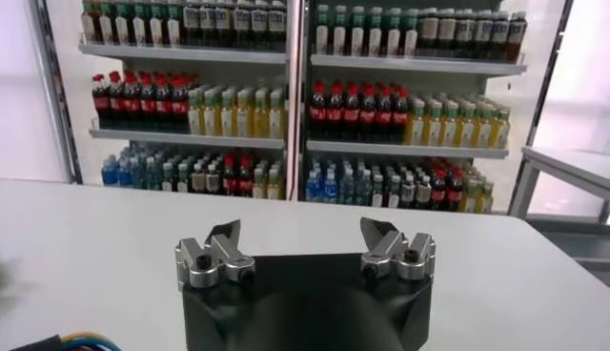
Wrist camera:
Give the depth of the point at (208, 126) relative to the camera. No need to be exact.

56 inches

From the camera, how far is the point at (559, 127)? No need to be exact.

77 inches

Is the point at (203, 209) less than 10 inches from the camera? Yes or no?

no

